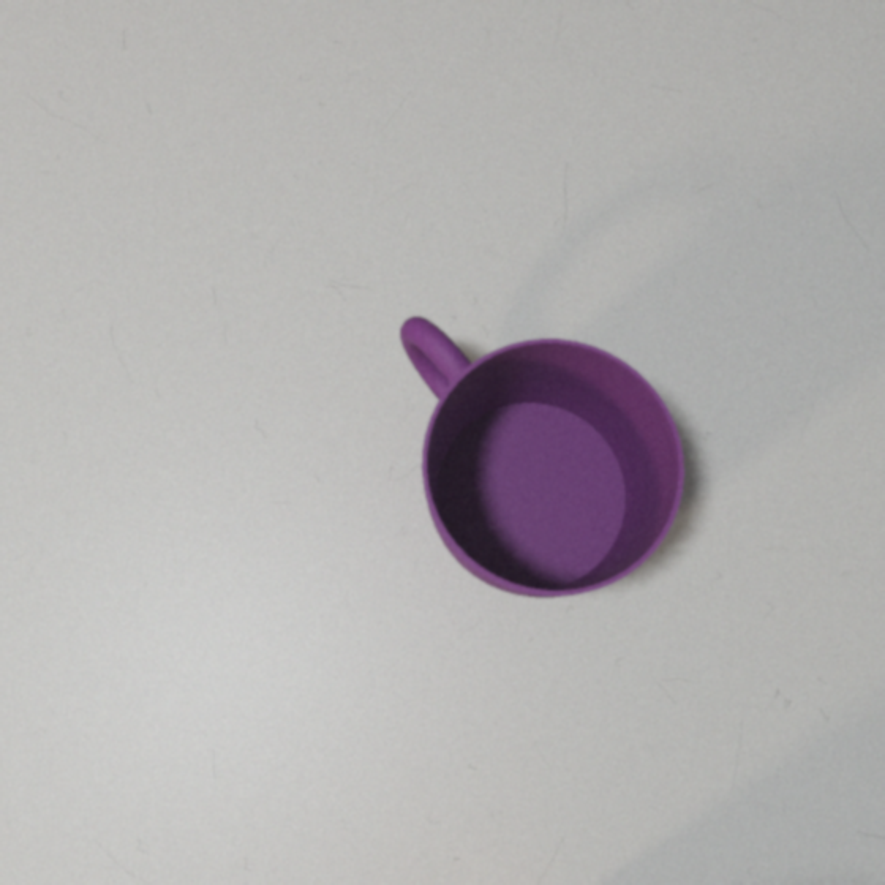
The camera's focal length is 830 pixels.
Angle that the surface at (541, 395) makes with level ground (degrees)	85
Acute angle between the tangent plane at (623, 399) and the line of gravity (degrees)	1
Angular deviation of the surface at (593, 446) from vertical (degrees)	90
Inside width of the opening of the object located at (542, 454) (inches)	3.1
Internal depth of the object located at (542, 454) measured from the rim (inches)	2.6
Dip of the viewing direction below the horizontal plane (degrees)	78
